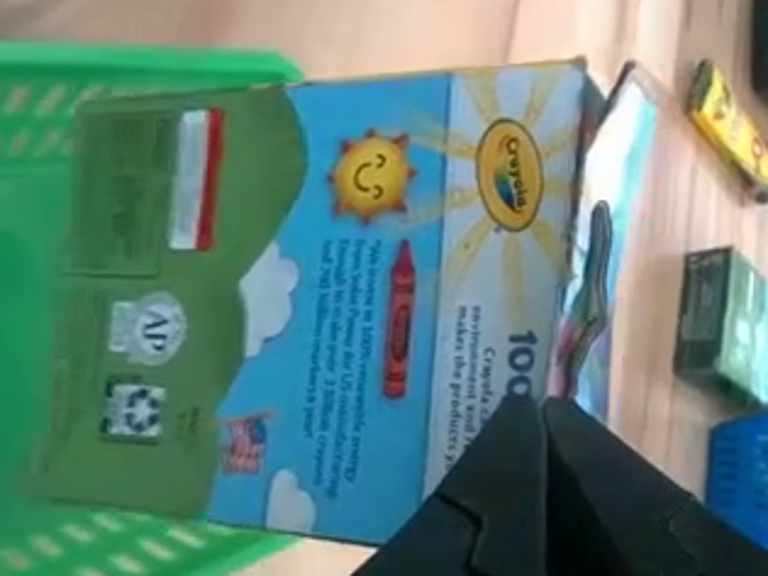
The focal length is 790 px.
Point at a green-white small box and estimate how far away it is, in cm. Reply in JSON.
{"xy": [739, 328], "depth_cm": 42.9}
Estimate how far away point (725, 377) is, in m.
0.414
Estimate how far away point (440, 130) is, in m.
0.127
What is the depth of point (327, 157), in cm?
13.3
